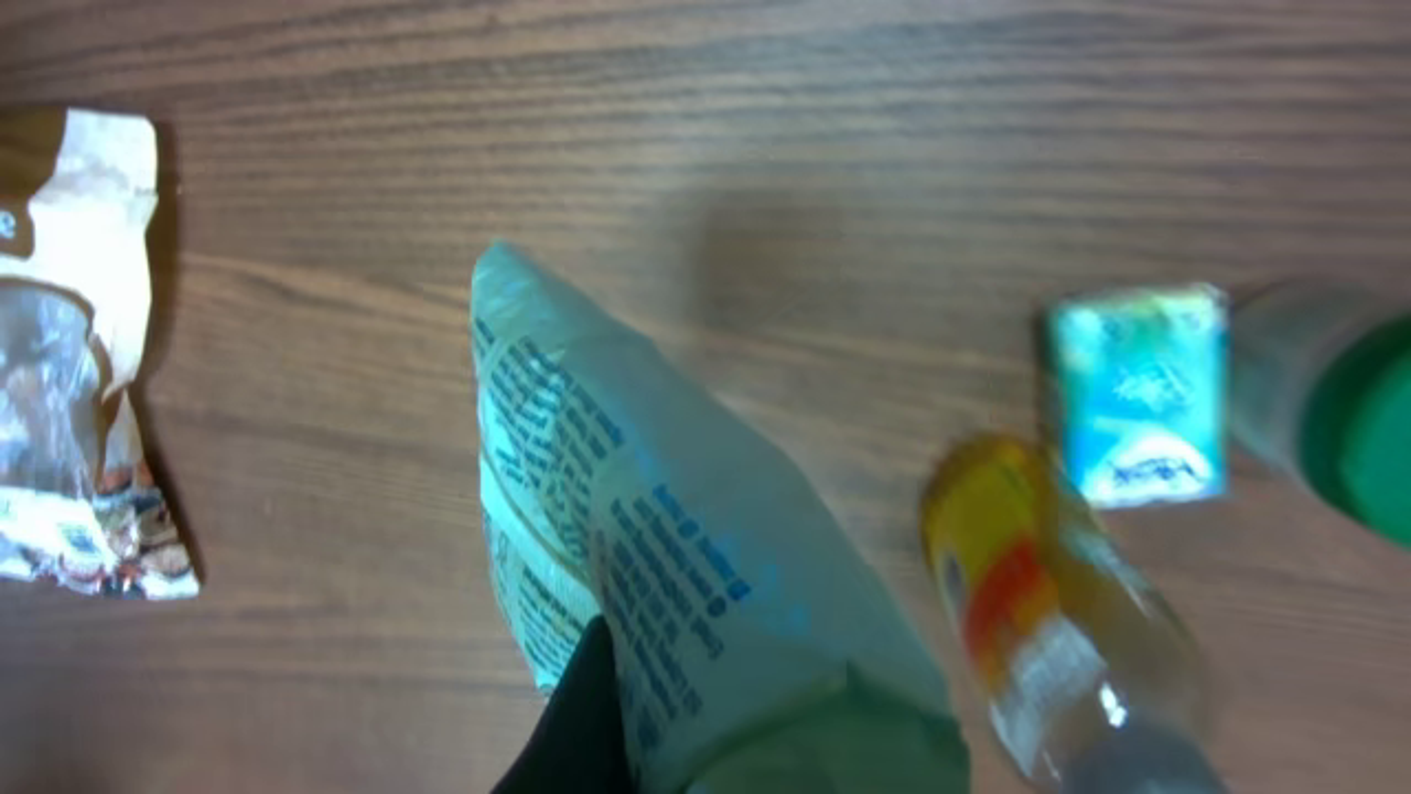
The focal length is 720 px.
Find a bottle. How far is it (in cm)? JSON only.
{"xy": [1081, 649], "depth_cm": 18.7}
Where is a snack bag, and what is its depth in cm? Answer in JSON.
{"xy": [91, 539], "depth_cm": 32.0}
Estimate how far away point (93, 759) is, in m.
0.407
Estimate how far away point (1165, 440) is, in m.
0.245
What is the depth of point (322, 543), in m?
0.340
